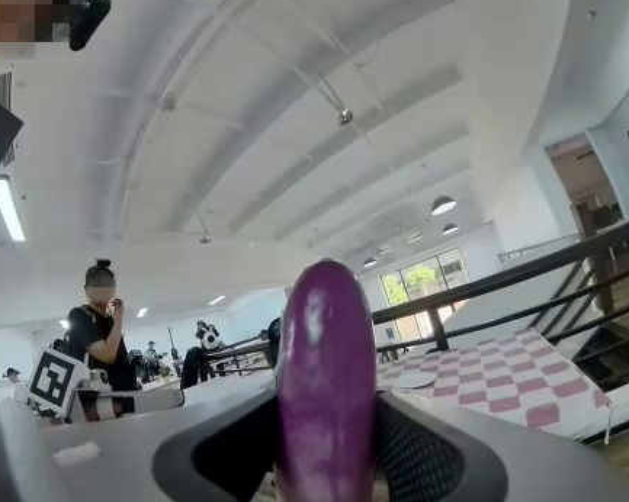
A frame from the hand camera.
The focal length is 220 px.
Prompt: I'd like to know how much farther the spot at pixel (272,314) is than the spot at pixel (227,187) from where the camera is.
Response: Close to 1.9 meters.

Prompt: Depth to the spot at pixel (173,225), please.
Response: About 4.4 meters from the camera.

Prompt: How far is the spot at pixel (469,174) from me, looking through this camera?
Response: Maybe 5.0 meters.

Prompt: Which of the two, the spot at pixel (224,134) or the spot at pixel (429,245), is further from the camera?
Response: I'd go with the spot at pixel (429,245).

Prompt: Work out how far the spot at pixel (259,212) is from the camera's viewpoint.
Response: 4.9 meters from the camera.

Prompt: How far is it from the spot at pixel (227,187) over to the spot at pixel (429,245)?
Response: About 5.6 meters apart.

